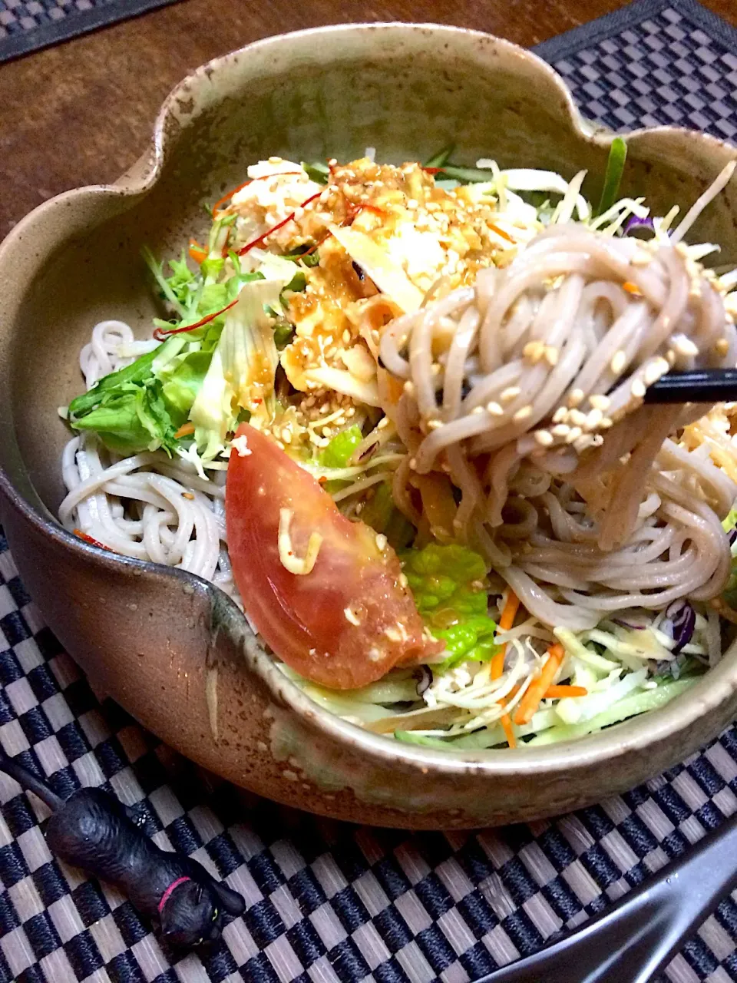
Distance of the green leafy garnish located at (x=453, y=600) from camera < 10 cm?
nope
